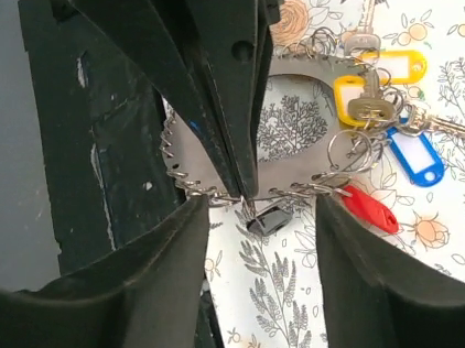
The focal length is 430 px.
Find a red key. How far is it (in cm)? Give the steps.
Location: (360, 204)
Edge pixels: (347, 196), (398, 228)
Apparent size = sqrt((398 - 347)^2 + (228 - 196)^2) = 60 px
Actual size: about 3.7 cm
Distance = focal length * actual size / apparent size = 430 * 3.7 / 60 = 26.5 cm
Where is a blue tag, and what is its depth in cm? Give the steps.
Location: (422, 163)
Edge pixels: (403, 133), (435, 183)
Apparent size = sqrt((435 - 403)^2 + (183 - 133)^2) = 59 px
Actual size: about 3.7 cm
Distance = focal length * actual size / apparent size = 430 * 3.7 / 59 = 27.0 cm
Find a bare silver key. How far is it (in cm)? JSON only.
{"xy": [422, 121], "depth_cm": 27.8}
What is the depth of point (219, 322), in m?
0.295
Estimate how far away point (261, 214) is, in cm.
28.3
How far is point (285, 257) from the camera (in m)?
0.289
